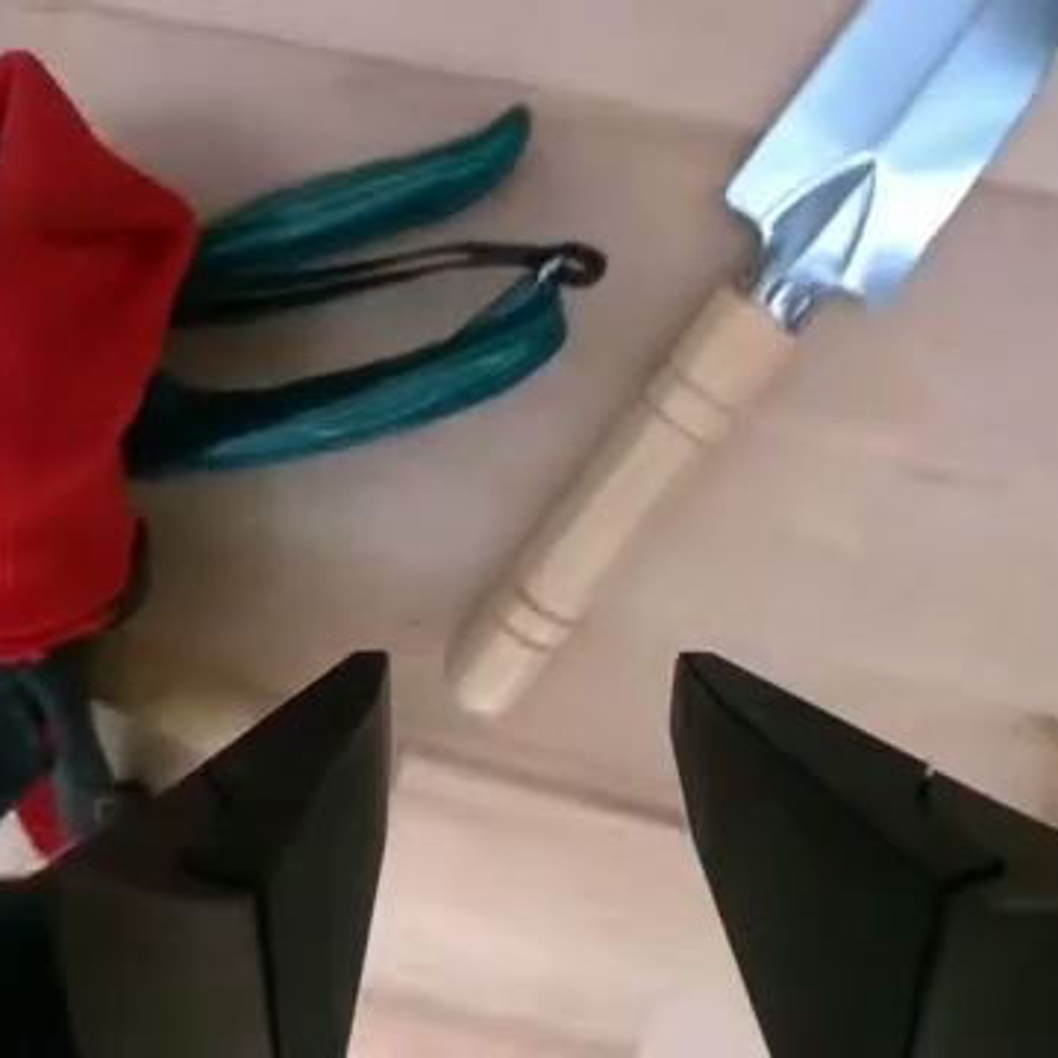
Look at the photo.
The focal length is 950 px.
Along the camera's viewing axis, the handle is 6.5 inches out.
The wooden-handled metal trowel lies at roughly 6.2 inches from the camera.
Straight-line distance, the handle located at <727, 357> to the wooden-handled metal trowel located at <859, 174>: 1.4 inches.
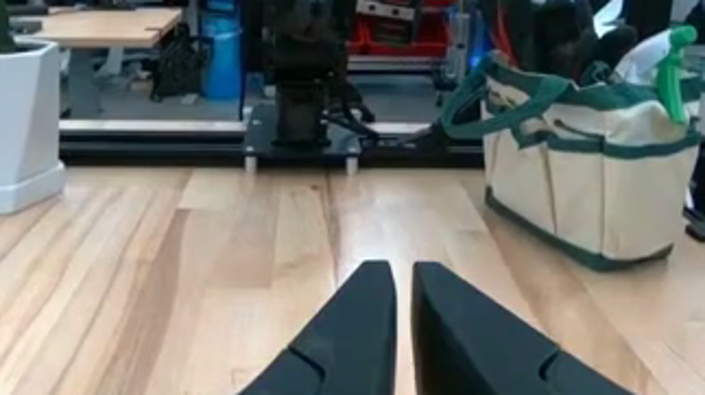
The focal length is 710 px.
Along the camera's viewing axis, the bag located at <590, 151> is 20.4 inches out.
